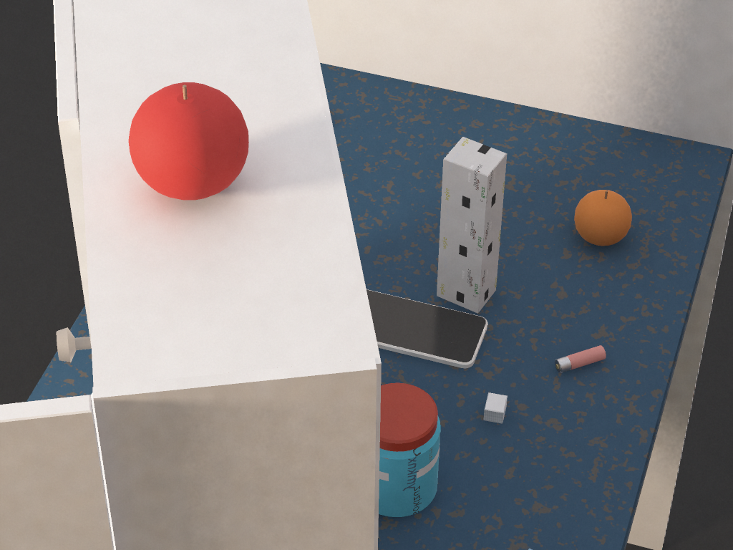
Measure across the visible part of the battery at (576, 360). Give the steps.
True size: about 5.2 cm
Edges: (555, 367), (604, 351)
Size in the image = sqrt((604 - 555)^2 + (367 - 351)^2) = 52 px
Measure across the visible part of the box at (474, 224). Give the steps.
True size: about 6.0 cm
Edges: (440, 222), (500, 227)
Size in the image = sqrt((500 - 440)^2 + (227 - 222)^2) = 60 px
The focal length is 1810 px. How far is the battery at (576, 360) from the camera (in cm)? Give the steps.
Distance from the camera = focal length * true size / size in the image = 1810 * 5.2 / 52 = 181.0 cm
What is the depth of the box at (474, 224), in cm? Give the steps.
Distance from the camera = focal length * true size / size in the image = 1810 * 6.0 / 60 = 181.0 cm
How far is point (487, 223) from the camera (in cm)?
176.2
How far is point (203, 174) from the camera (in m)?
1.158
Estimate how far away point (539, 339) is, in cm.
181.8
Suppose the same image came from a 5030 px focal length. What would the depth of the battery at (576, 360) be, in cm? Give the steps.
Distance from the camera = focal length * true size / size in the image = 5030 * 5.2 / 52 = 503.0 cm
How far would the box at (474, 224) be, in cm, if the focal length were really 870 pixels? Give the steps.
Distance from the camera = focal length * true size / size in the image = 870 * 6.0 / 60 = 87.0 cm
